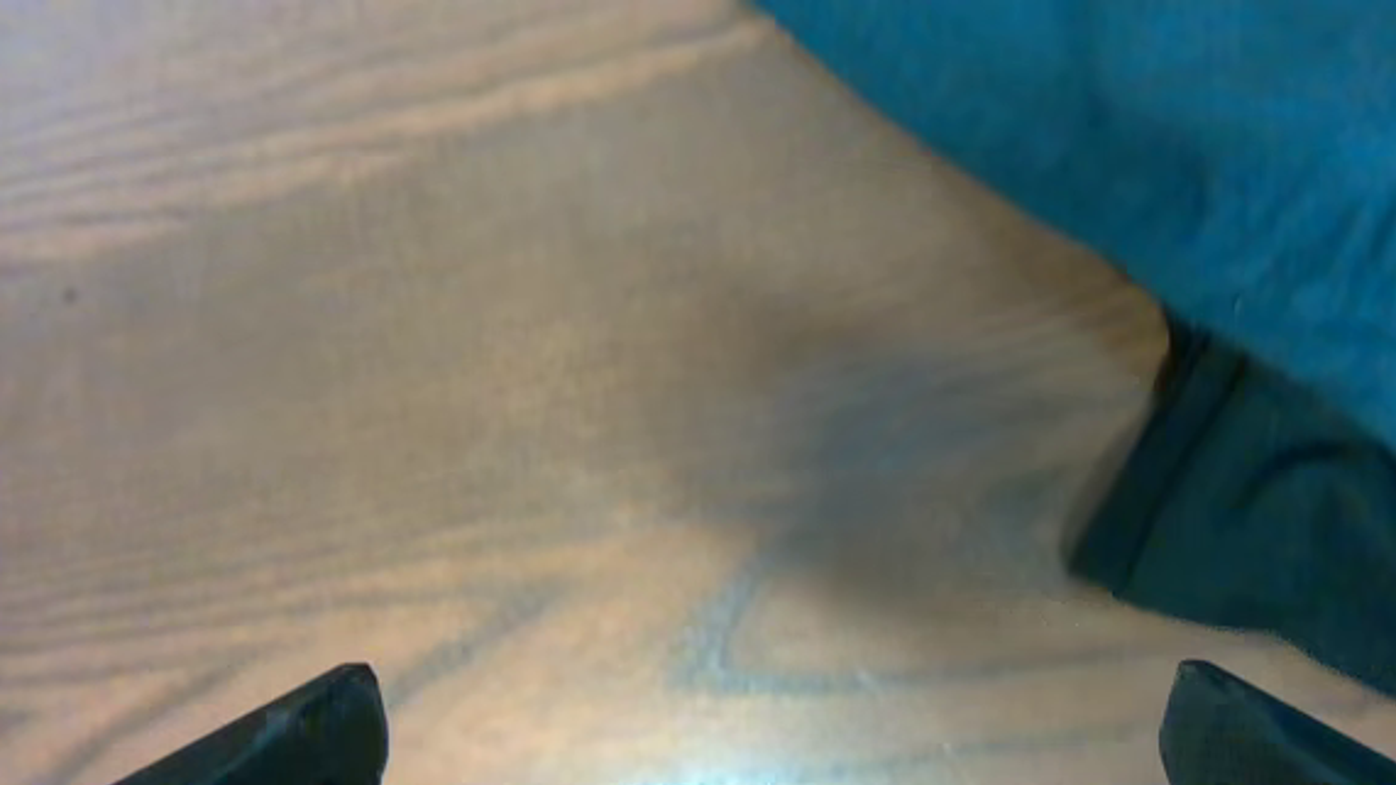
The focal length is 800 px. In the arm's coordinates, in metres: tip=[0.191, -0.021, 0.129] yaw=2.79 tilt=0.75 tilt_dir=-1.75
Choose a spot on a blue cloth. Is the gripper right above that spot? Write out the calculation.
Blue cloth: at (1289, 147)
Spot straight below the gripper: (848, 707)
Gap right in the image ≈ 0.126 m
Gap up in the image ≈ 0.145 m
Image right, in the arm's axes = (cos(yaw), sin(yaw)) = (cos(2.79), sin(2.79)) = (-0.939, 0.344)
Image up, in the arm's axes = (-sin(yaw), cos(yaw)) = (-0.344, -0.939)
Move = gap right × image right + gap up × image up = 0.126 × (-0.939, 0.344) + 0.145 × (-0.344, -0.939) = (-0.168, -0.093) m
Goal = tip + move = (0.191, -0.021) + (-0.168, -0.093) = (0.023, -0.114) m
Length of the move = √((-0.168)² + (-0.093)²) = 0.192 m
Lined up (within 0.02 m)? 0.192 ≥ 0.02, so no
